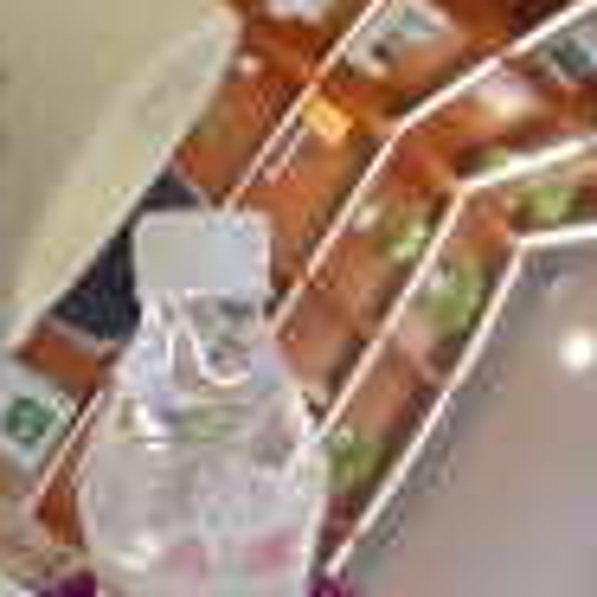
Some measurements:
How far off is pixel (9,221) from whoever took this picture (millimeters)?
83
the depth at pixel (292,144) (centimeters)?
247.3
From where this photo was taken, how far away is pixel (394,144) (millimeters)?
2495
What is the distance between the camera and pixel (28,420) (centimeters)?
30.3
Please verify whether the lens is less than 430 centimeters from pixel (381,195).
yes
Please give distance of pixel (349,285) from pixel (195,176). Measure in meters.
0.847
